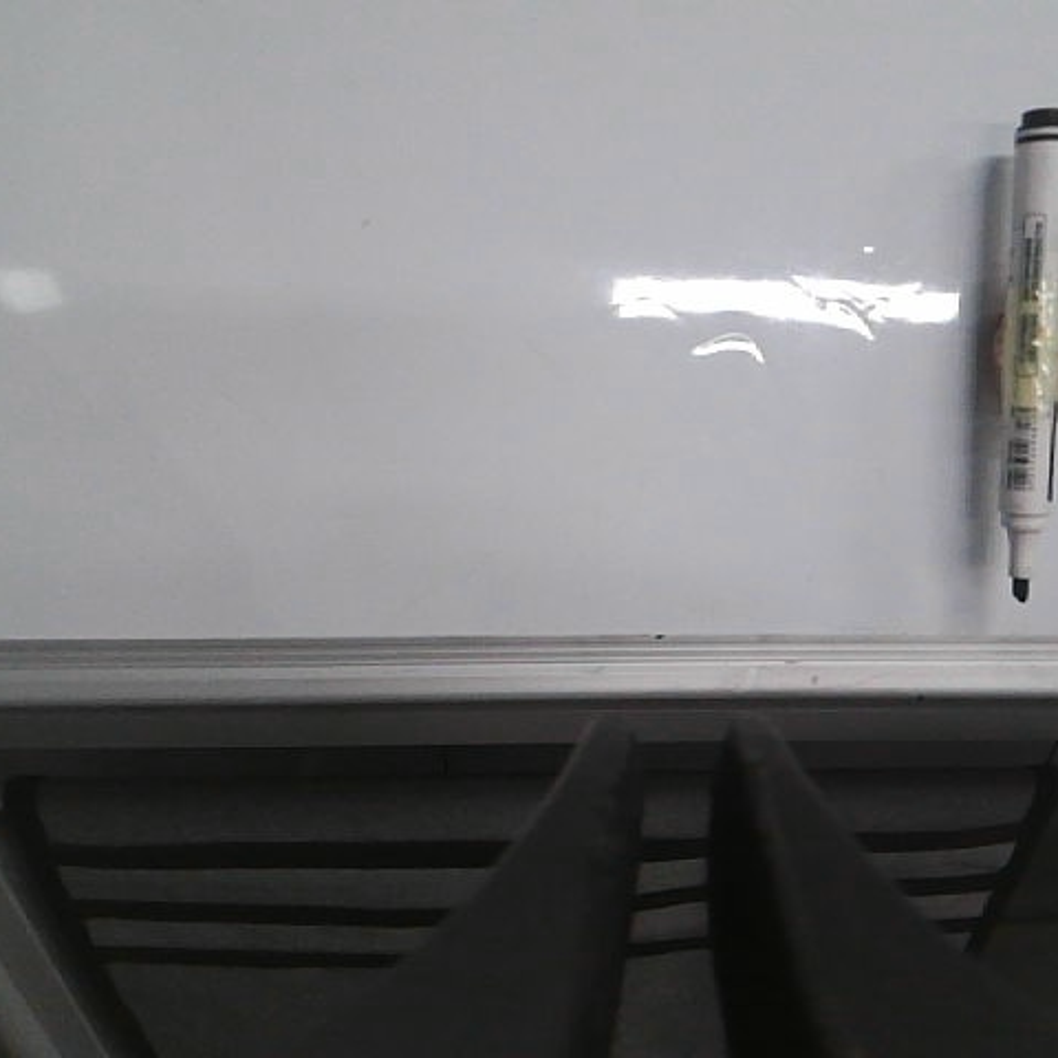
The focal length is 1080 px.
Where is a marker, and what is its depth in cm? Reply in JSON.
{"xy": [1034, 329], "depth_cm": 30.3}
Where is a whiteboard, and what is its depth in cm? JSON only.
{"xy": [397, 318], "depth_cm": 31.1}
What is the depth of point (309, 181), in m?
0.305
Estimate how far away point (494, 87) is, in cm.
30.7
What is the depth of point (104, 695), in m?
0.312
